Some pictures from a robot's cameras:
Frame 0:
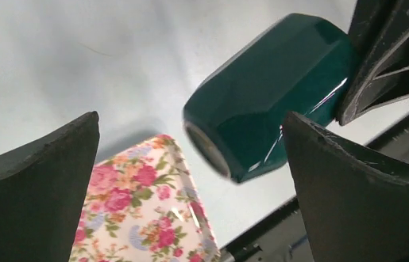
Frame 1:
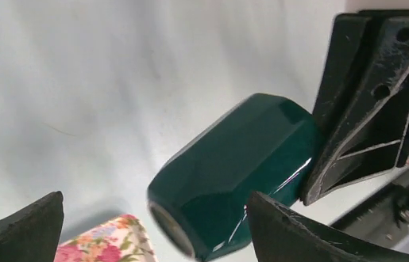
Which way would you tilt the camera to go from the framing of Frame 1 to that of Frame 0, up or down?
Down.

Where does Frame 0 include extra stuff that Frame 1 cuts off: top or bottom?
Bottom.

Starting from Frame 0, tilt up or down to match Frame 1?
Up.

